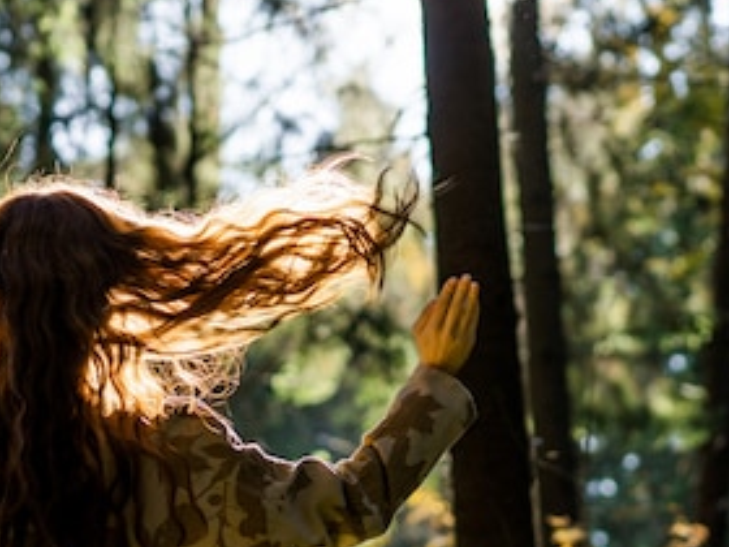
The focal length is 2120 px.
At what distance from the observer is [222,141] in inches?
653

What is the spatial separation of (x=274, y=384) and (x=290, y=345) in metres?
1.41

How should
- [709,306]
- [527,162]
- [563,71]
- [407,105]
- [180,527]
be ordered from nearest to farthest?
[180,527] → [407,105] → [527,162] → [563,71] → [709,306]

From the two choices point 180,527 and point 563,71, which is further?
point 563,71

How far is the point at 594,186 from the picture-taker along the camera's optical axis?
16.5 meters

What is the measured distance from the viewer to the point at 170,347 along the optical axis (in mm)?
4441

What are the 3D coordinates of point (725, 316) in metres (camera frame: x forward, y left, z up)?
(15.16, -2.55, -0.30)

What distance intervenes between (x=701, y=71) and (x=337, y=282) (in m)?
11.6

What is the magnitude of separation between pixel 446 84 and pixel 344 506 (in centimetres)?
371

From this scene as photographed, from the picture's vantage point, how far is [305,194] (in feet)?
15.2

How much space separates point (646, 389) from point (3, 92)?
237 inches

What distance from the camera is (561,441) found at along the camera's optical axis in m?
12.9

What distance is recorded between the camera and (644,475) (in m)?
32.4

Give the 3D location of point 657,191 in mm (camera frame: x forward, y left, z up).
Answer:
(17565, -2399, 672)

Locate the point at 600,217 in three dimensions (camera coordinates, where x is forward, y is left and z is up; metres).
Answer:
(16.75, -1.84, 0.44)

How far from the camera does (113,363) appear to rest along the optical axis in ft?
14.0

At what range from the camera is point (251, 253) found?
451 cm

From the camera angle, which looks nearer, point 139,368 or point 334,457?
point 139,368

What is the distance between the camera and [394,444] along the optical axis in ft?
13.7

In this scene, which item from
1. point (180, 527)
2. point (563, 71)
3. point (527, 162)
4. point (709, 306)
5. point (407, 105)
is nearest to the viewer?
point (180, 527)

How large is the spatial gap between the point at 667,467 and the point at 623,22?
62.3 ft

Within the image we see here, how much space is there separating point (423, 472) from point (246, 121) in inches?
474

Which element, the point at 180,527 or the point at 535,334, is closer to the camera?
the point at 180,527
